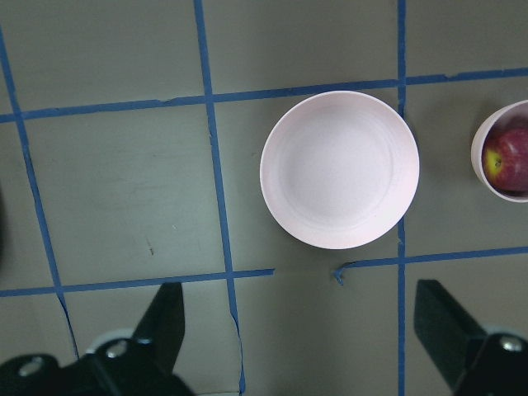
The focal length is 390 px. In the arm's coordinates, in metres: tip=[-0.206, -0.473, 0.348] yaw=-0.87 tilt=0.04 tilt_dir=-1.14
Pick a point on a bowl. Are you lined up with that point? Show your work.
Bowl: pixel (340, 164)
Going straight down, the gripper lands at: (276, 169)
Gap right in the image ~ 0.082 m
Gap up in the image ~ 0.004 m
Image right, in the arm's axes = (cos(yaw), sin(yaw)) = (cos(-0.87), sin(-0.87)) = (0.645, -0.764)
Image up, in the arm's axes = (-sin(yaw), cos(yaw)) = (0.764, 0.645)
Move = gap right * image right + gap up * image up = 0.082 * (0.645, -0.764) + 0.004 * (0.764, 0.645) = (0.056, -0.060) m
New position = tip + move = (-0.206, -0.473) + (0.056, -0.060) = (-0.150, -0.533) m
Distance to move = sqrt(0.056**2 + (-0.060)**2) = 0.082 m
Lined up (within 0.02 m)? 0.082 >= 0.02, so no
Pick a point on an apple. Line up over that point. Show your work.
Apple: pixel (505, 150)
Going straight down, the gripper lands at: (276, 169)
Gap right in the image ~ 0.266 m
Gap up in the image ~ 0.024 m
Image right, in the arm's axes = (cos(yaw), sin(yaw)) = (cos(-0.87), sin(-0.87)) = (0.645, -0.764)
Image up, in the arm's axes = (-sin(yaw), cos(yaw)) = (0.764, 0.645)
Move = gap right * image right + gap up * image up = 0.266 * (0.645, -0.764) + 0.024 * (0.764, 0.645) = (0.190, -0.188) m
New position = tip + move = (-0.206, -0.473) + (0.190, -0.188) = (-0.016, -0.661) m
Distance to move = sqrt(0.190**2 + (-0.188)**2) = 0.267 m
Already lined up (within 0.02 m)? 0.267 >= 0.02, so no
